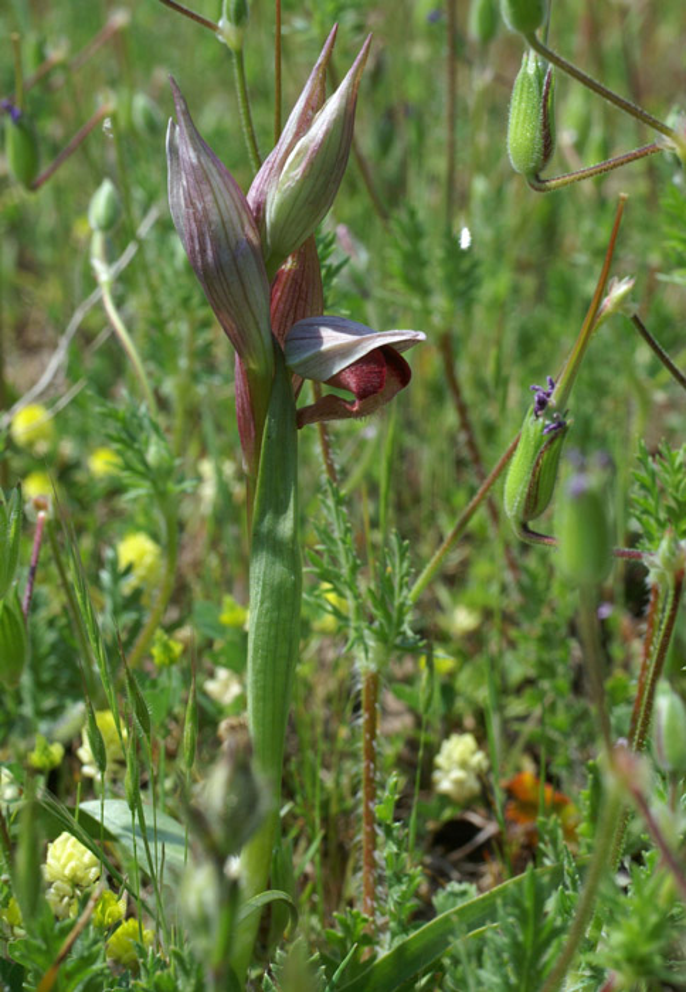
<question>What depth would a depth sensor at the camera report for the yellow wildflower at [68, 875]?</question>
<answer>20.2 centimeters.</answer>
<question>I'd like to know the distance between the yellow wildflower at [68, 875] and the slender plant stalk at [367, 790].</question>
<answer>approx 4.6 centimeters</answer>
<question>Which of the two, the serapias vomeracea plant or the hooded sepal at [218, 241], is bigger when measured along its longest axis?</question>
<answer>The serapias vomeracea plant, by longest dimension.</answer>
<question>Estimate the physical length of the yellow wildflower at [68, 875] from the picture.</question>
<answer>Around 1.1 centimeters, longest side.</answer>
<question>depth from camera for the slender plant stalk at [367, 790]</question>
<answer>Roughly 22.0 centimeters from the viewpoint.</answer>
